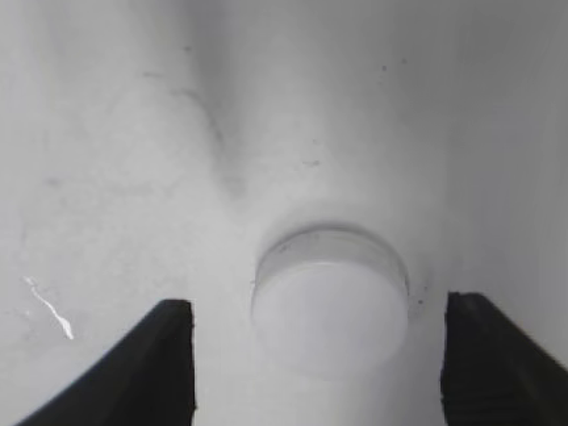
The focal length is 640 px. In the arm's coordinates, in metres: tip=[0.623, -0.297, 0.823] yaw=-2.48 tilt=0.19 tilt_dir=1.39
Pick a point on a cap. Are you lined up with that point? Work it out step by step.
Cap: at (330, 301)
Going straight down, the gripper lands at: (338, 242)
Error right in the picture ≈ -0.002 m
Error up in the picture ≈ -0.015 m
Picture right, in the arm's axes = (cos(yaw), sin(yaw)) = (cos(-2.48), sin(-2.48)) = (-0.789, -0.614)
Picture up, in the arm's axes = (-sin(yaw), cos(yaw)) = (0.614, -0.789)
Move = error right · picture right + error up · picture up = -0.002 · (-0.789, -0.614) + (-0.015) · (0.614, -0.789) = (-0.008, 0.013) m
Target = tip + move = (0.623, -0.297) + (-0.008, 0.013) = (0.615, -0.284) m
Length of the move = √((-0.008)² + 0.013²) = 0.015 m
Lined up (within 0.02 m)? 0.015 < 0.02, so yes
